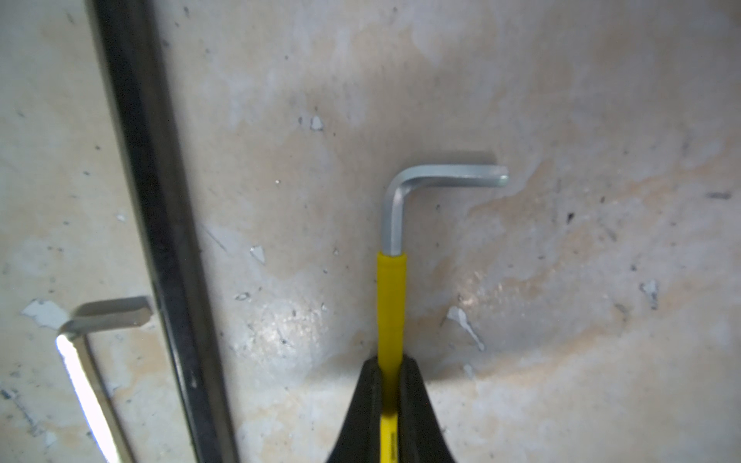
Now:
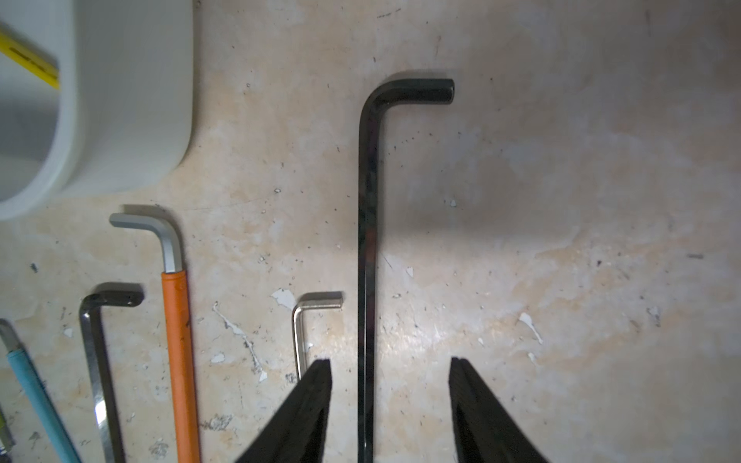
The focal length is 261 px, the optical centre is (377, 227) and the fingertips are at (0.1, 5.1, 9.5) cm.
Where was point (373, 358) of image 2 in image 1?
[223, 393]
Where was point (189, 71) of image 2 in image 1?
out of view
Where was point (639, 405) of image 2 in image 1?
[621, 420]
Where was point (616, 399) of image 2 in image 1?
[593, 416]
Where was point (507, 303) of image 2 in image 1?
[426, 293]
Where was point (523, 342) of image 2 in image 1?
[455, 350]
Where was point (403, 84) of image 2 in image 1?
out of view
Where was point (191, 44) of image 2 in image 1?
out of view
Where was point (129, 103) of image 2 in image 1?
out of view
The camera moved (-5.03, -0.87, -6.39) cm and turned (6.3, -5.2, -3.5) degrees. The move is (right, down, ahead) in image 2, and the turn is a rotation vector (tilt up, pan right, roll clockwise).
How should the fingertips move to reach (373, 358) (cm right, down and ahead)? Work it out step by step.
Same point in image 1: (223, 393)
Lens distortion: small
Corrected for the turn = (223, 393) rotated by (-6.3, 5.2, 3.5) degrees = (232, 417)
Shift in x = 232 - 373 = -141 px
Pixels from centre = 232 - 377 = -145 px
Depth = (focal length * move right - pixels from centre * move ahead) / shift = (261 * (-5.03) - (-145) * (-6.39)) / (-141) = (-1312.83 - 926.55) / (-141) = -2239.38 / (-141) = 15.9 cm
Right of the camera ~ -0.3 cm
Down from the camera ~ 7.5 cm
From the fingertips = (right, down, depth) - fingertips = (-0.3, 7.5, 15.9) - (0.1, 5.1, 9.5) = (-0.4, 2.4, 6.4) cm
Between the fingers? no
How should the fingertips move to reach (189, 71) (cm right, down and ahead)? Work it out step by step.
Same point in image 1: out of view, so can't triangulate
Depth by eye ~ 13.1 cm
Right of the camera ~ -9.5 cm
Down from the camera ~ -7.3 cm
From the fingertips = (right, down, depth) - fingertips = (-9.5, -7.3, 13.1) - (0.1, 5.1, 9.5) = (-9.6, -12.4, 3.6) cm
Between the fingers? no
